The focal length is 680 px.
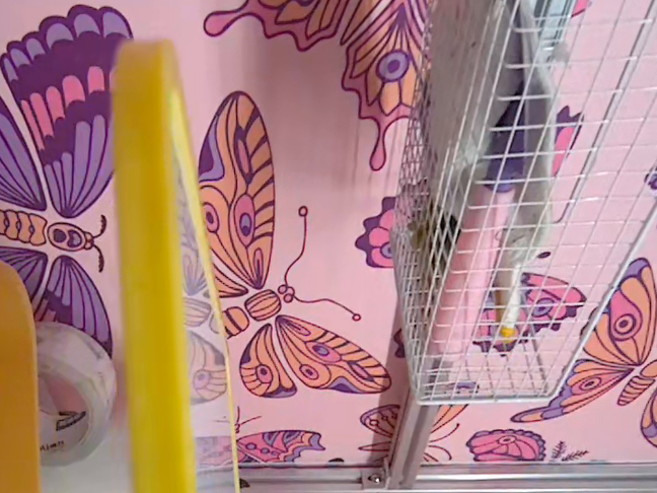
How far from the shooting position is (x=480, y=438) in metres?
0.83

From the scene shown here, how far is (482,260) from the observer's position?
0.38 m

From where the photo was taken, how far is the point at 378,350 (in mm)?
702

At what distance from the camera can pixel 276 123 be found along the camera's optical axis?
514mm

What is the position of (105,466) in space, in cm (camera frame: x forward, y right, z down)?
(52.0, -18.4, 16.8)

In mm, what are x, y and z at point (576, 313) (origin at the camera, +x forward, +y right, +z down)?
(693, 227, 66)

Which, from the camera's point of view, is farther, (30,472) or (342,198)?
(342,198)

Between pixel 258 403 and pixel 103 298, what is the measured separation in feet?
0.72

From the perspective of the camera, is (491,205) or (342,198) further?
(342,198)

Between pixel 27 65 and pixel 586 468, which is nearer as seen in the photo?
pixel 27 65

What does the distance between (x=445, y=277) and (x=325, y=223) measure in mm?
217

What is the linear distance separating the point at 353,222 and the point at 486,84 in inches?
10.89

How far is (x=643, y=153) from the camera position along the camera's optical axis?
57.8 cm

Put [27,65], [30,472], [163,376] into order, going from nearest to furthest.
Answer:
[163,376]
[30,472]
[27,65]

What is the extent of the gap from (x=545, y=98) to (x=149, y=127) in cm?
28.2

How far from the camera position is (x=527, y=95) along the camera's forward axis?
12.50 inches

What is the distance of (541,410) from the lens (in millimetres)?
796

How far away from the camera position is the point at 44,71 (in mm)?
460

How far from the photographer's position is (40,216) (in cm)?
53.6

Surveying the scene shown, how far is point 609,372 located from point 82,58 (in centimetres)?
59.6

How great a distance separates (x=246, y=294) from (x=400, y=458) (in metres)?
0.30

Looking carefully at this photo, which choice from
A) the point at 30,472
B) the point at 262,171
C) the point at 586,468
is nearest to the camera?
the point at 30,472

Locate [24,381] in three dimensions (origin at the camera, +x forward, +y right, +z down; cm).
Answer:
(42.5, -20.5, 8.4)
